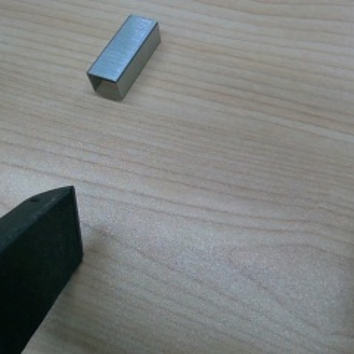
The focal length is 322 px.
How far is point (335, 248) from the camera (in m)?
0.096
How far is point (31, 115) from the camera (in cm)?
11.9
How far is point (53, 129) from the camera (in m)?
0.116
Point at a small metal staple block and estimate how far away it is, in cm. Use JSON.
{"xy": [123, 58], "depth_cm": 11.9}
